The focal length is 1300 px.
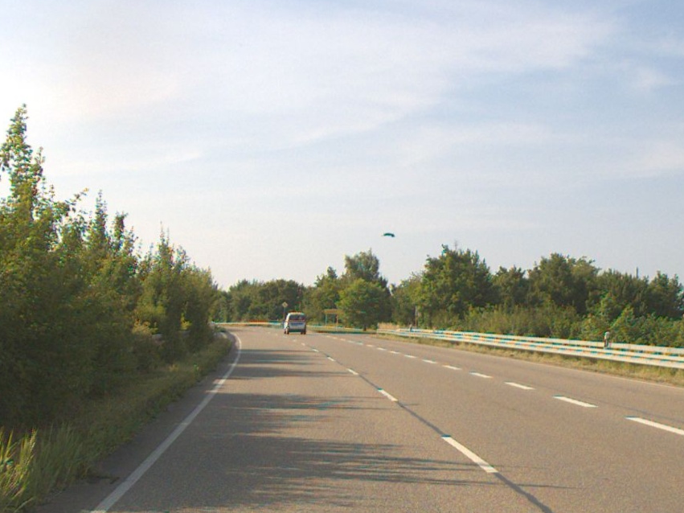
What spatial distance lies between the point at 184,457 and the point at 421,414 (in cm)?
813

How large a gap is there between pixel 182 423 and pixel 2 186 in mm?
5995

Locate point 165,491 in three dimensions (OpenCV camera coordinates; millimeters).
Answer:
(-1609, 2039, 11743)

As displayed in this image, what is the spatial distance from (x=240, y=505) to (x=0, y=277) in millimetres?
4474

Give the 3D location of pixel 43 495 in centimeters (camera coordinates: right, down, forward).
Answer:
(-251, 192, 1085)

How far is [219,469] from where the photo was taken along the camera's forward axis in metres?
13.6

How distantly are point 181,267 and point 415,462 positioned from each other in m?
23.9

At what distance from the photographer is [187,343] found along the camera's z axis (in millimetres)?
45167

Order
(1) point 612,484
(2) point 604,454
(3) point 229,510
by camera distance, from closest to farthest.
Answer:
(3) point 229,510 < (1) point 612,484 < (2) point 604,454

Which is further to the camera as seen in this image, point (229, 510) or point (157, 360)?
point (157, 360)

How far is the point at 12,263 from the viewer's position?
45.3 ft

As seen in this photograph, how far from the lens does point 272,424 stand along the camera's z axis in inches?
764

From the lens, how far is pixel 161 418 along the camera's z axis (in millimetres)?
20101

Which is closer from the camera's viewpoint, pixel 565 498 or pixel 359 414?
pixel 565 498

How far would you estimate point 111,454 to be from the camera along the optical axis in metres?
14.5

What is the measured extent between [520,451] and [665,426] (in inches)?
207

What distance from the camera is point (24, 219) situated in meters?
14.7

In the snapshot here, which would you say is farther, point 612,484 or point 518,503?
point 612,484

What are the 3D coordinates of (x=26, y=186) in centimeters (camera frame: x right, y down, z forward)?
(-386, -81, 1592)

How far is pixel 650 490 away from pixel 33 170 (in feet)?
25.7

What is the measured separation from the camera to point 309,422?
19741 millimetres

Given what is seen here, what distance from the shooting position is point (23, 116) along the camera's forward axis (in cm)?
1589

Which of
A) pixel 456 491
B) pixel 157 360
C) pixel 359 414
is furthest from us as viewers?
pixel 157 360
